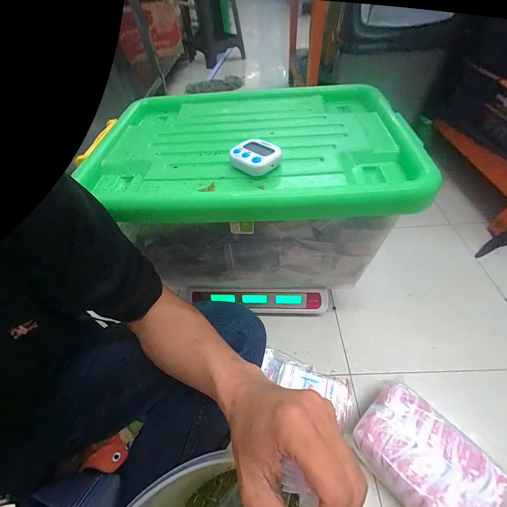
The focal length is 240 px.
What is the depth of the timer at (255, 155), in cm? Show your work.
Edge pixels: (229, 157), (281, 157)
Physical size ≈ 7.5 cm
Size in pixels = 281 − 229 = 52 px
Distance = focal length × physical size / size in pixels = 240 × 7.5 / 52 = 34.6 cm
